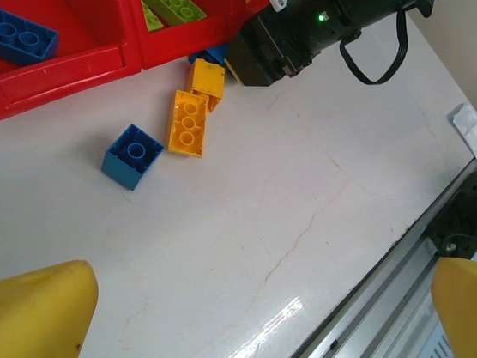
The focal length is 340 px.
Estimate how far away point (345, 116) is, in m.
0.458
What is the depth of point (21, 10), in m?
0.294
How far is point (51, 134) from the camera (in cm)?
26.9
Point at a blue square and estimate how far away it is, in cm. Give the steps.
Position in the image: (134, 152)
Edges: (113, 144), (147, 169)
Apparent size = √((147 − 113)² + (169 − 144)²) = 42 px
Actual size ≈ 3.2 cm
Depth = focal length × actual size ÷ apparent size = 340 × 3.2 ÷ 42 = 25.9 cm
